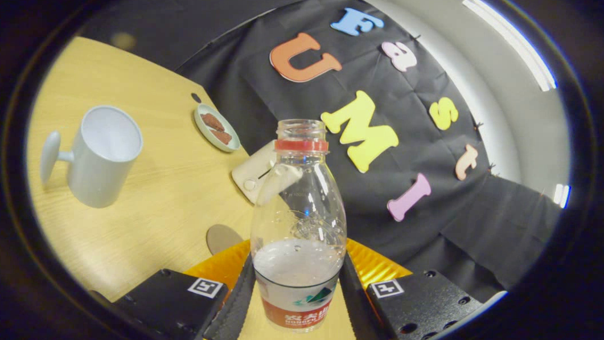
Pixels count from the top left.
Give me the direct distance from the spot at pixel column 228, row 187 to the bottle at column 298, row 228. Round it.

0.35 m

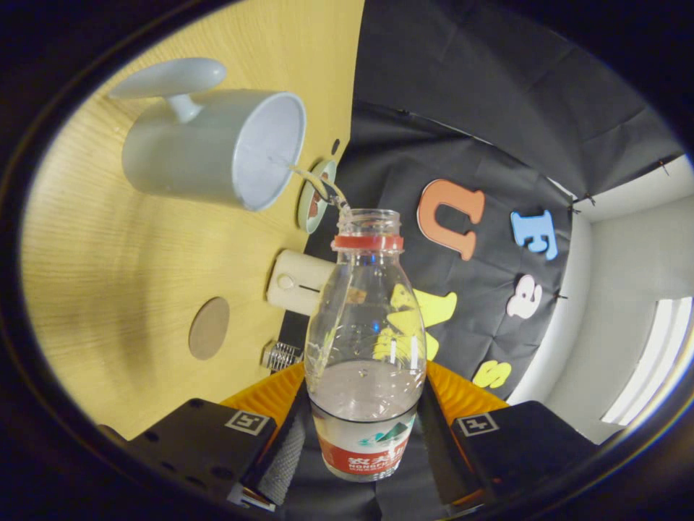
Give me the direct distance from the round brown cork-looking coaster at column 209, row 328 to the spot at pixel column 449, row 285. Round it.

0.83 m

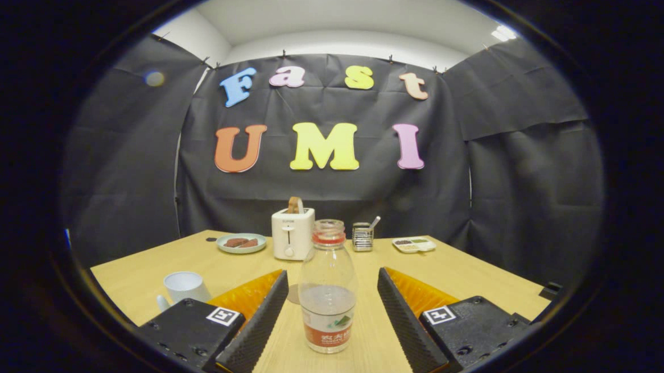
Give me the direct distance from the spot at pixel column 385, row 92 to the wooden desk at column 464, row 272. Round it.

1.13 m

